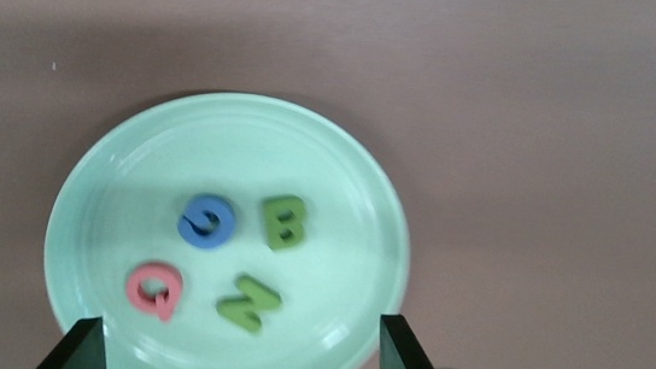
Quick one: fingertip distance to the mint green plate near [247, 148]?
I'd put it at 11.0 centimeters.
